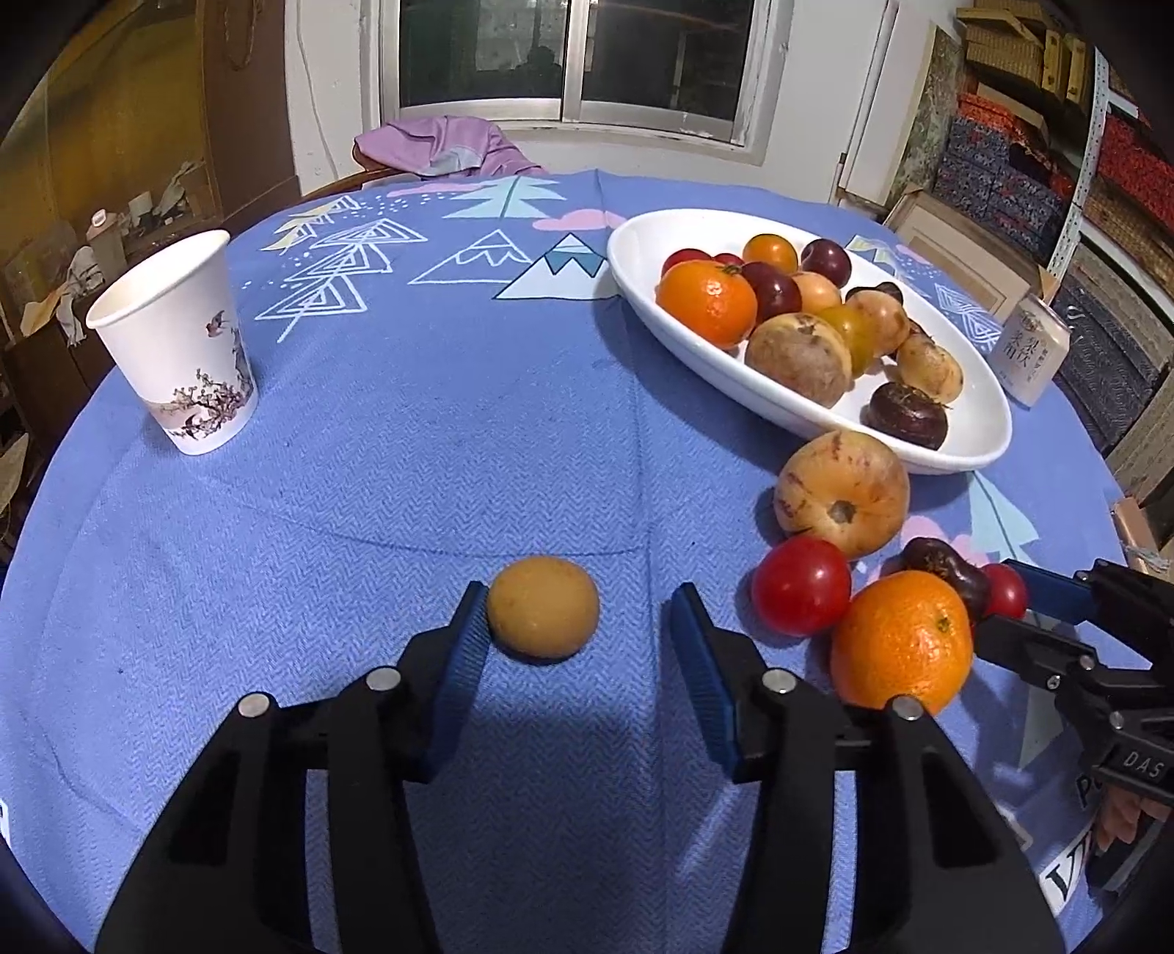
Question: Looking from the camera, on which side of the speckled tan fruit at pixel (544,601) would you fail to find the glossy red tomato at pixel (800,591), right or left?
[A] right
[B] left
Answer: [B] left

Question: Which way do you tap the speckled tan fruit at pixel (544,601), right or left in this view, to open the gap between it and the dark brown wrinkled fruit at pixel (927,555)?
[A] right
[B] left
Answer: [B] left

Question: To tow the glossy red tomato at pixel (800,591) toward the nearer side edge of the picture, do you pull it left?
[A] yes
[B] no
Answer: [B] no

